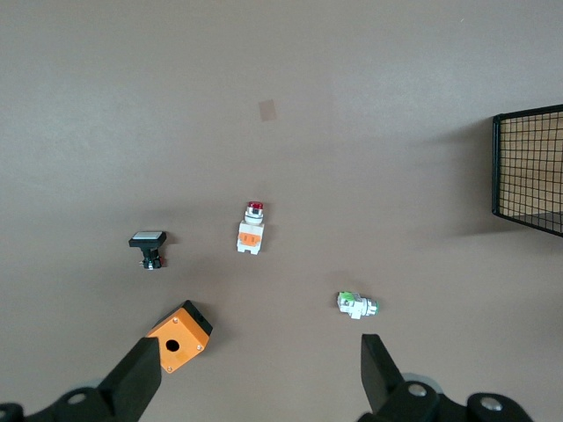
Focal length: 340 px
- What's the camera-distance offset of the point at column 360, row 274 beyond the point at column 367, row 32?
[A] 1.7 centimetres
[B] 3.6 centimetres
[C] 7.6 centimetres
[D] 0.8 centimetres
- [C] 7.6 centimetres
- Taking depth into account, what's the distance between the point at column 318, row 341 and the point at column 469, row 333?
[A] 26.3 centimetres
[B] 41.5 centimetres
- [A] 26.3 centimetres
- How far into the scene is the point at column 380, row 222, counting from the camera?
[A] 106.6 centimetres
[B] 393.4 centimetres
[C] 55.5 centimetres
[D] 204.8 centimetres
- [C] 55.5 centimetres
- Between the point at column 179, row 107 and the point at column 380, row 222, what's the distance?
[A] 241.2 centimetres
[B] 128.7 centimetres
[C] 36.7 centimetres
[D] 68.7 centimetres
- [C] 36.7 centimetres
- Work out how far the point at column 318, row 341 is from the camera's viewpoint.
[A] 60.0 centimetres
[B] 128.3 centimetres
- [A] 60.0 centimetres
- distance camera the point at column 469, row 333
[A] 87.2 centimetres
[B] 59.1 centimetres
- [B] 59.1 centimetres
